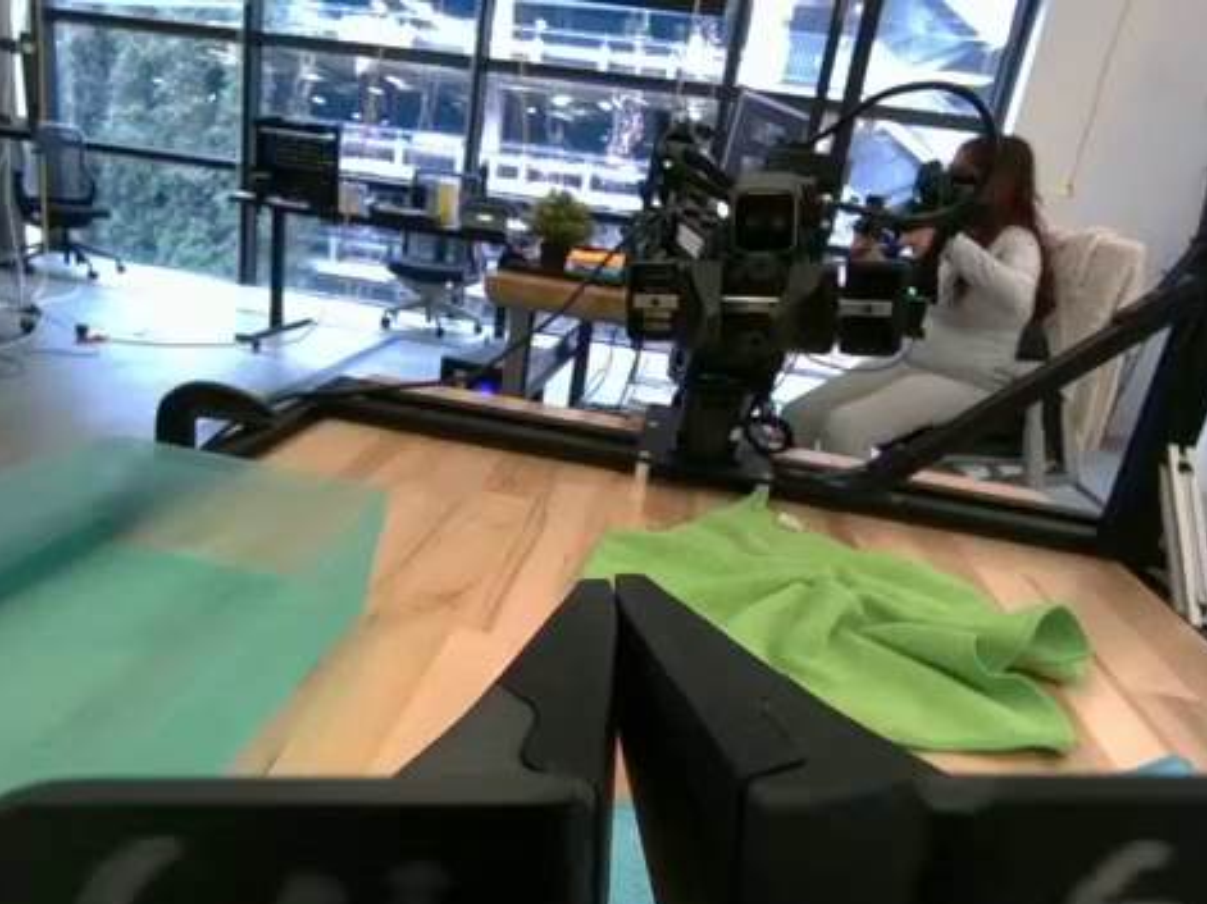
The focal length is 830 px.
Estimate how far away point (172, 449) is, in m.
0.481
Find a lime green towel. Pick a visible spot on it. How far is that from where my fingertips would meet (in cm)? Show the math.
Where the fingertips would meet: at (606, 613), depth ≈ 11.0 cm
Lime green towel: at (890, 638), depth ≈ 45.7 cm
Ahead = object depth - fingertip depth = 45.7 - 11.0 = 34.7 cm
Right of the fingertips ≈ 18.9 cm
Down from the fingertips ≈ 7.5 cm
Total distance = √(ahead² + right² + down²) = √(34.7² + 18.9² + 7.5²) = 40.2 cm
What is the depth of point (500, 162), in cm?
360.6
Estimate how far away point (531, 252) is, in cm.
158.0
